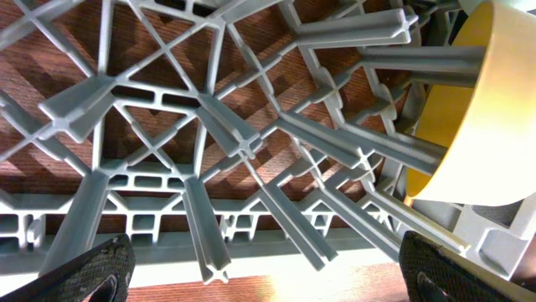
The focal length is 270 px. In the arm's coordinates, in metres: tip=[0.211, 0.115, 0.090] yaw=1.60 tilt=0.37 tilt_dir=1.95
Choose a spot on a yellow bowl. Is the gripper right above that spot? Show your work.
Yellow bowl: pixel (494, 109)
Spot straight below the gripper: (219, 161)
Gap right in the image ≈ 0.103 m
Gap up in the image ≈ 0.043 m
Image right, in the arm's axes = (cos(yaw), sin(yaw)) = (cos(1.60), sin(1.60)) = (-0.029, 1.000)
Image up, in the arm's axes = (-sin(yaw), cos(yaw)) = (-1.000, -0.029)
Move = gap right · image right + gap up · image up = 0.103 · (-0.029, 1.000) + 0.043 · (-1.000, -0.029) = (-0.046, 0.102) m
New position = tip + move = (0.211, 0.115) + (-0.046, 0.102) = (0.165, 0.217) m
Length of the move = √((-0.046)² + 0.102²) = 0.112 m
Lined up (within 0.02 m)? 0.112 ≥ 0.02, so no
